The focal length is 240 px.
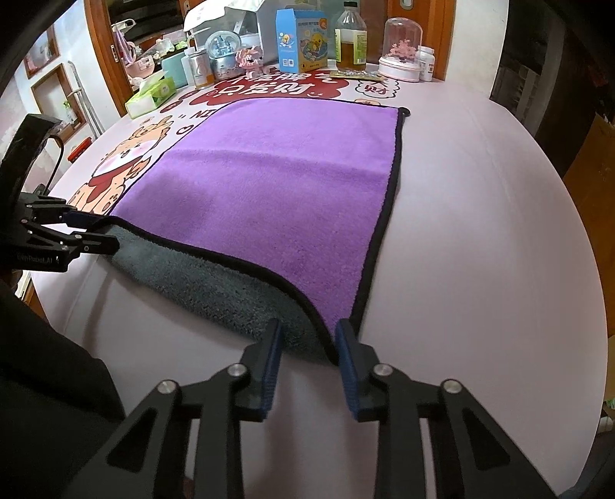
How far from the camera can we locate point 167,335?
13.9cm

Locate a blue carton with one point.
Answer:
[302, 40]

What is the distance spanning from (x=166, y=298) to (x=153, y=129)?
1.293ft

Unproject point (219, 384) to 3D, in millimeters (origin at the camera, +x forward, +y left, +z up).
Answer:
(68, 30, -41)

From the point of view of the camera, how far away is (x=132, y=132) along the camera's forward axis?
0.35 metres

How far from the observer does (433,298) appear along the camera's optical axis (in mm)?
142

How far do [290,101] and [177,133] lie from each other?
0.19 meters

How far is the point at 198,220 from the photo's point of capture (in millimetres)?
183

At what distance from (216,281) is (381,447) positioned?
13.7 cm

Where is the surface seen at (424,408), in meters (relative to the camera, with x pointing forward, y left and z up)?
(0.062, -0.040, -0.050)

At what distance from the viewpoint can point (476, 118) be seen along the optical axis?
0.31m

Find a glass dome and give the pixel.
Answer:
[402, 50]

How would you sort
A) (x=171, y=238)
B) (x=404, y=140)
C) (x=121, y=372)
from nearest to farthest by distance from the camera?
(x=121, y=372), (x=171, y=238), (x=404, y=140)

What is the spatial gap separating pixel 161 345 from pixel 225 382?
10.1 centimetres

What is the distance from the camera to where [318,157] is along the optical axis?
0.21m

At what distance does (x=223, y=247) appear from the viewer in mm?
166

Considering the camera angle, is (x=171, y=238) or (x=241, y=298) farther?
(x=171, y=238)

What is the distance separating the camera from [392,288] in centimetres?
14.8

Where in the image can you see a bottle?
[349, 37]

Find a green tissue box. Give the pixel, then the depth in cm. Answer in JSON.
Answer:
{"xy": [152, 94], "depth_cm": 37.4}

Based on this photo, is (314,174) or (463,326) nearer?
(463,326)
